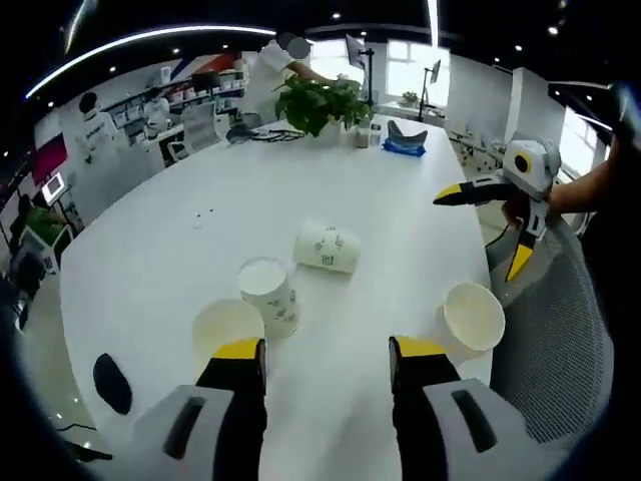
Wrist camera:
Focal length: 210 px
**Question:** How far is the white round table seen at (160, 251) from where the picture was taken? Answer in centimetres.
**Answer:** 34.5 centimetres

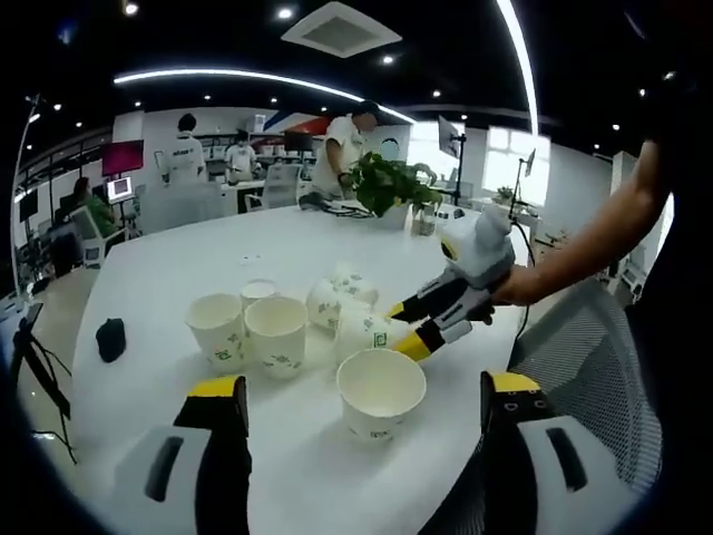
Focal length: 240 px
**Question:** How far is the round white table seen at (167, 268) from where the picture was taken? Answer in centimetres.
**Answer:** 47.3 centimetres

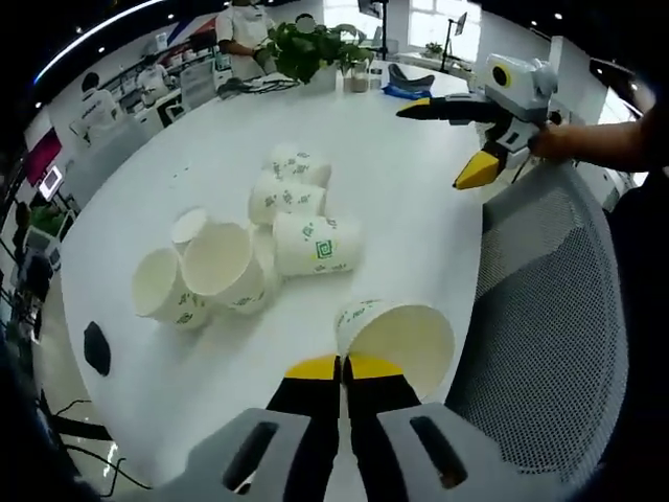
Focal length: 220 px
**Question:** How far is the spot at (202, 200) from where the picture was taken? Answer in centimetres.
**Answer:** 33.5 centimetres

